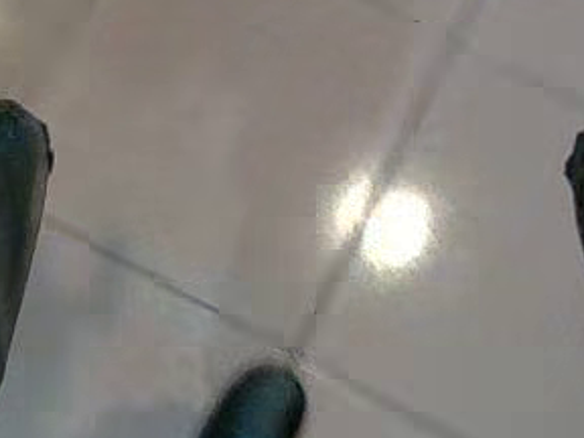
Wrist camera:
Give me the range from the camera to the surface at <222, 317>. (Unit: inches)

about 26.1 in

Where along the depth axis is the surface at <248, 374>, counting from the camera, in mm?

about 663 mm

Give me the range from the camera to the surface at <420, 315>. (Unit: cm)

about 67.6 cm

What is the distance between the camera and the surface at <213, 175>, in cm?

about 66.3 cm

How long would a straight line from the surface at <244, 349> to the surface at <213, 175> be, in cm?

about 13.8 cm

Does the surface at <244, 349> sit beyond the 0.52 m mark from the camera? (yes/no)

yes

